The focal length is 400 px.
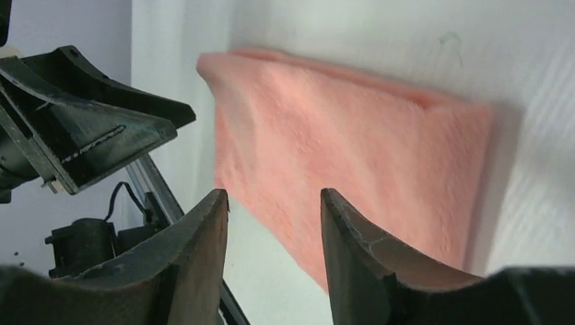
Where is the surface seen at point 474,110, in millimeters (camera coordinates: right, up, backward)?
(80, 22, -171)

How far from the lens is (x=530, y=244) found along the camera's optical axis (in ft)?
0.532

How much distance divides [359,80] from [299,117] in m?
0.047

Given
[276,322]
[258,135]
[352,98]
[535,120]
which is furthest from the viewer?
[276,322]

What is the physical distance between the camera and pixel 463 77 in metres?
0.177

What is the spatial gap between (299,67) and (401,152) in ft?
0.296

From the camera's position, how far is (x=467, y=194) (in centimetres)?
18.1

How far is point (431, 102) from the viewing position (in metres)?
0.189

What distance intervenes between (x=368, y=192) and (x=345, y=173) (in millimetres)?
20

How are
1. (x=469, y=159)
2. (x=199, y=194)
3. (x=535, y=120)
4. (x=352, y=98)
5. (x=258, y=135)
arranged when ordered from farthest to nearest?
(x=199, y=194)
(x=258, y=135)
(x=352, y=98)
(x=469, y=159)
(x=535, y=120)

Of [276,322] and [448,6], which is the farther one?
[276,322]

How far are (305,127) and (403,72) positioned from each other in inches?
2.80

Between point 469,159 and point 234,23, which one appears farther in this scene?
point 234,23

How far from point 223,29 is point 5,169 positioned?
0.706ft

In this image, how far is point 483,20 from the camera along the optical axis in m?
0.166

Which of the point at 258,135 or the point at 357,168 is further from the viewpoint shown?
the point at 258,135

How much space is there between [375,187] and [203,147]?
0.271 metres

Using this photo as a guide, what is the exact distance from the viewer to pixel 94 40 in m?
0.693

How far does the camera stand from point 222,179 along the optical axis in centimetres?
36.0

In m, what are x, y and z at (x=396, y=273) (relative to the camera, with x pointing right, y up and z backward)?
(0.019, -0.020, -0.072)

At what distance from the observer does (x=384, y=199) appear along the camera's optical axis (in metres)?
0.210

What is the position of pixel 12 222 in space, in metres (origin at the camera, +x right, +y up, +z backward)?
(-0.545, -0.119, -0.772)

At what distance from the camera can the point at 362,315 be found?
2.96 inches
